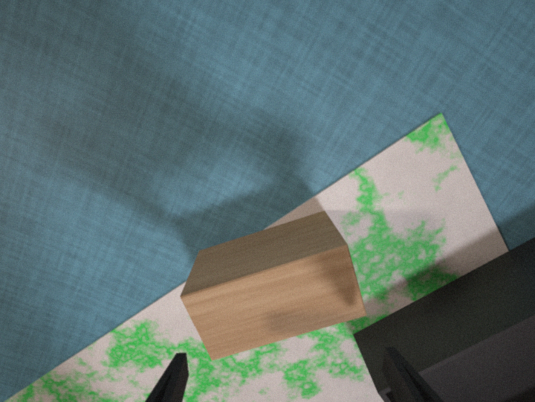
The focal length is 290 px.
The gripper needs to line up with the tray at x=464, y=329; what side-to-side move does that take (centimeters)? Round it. My estimate is 11cm to the right.
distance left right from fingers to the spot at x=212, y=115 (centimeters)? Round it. I'd say 4cm to the left.
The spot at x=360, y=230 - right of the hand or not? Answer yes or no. Yes.
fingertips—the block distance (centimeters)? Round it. Estimated at 3cm.
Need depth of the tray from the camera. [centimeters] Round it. Depth: 18cm.
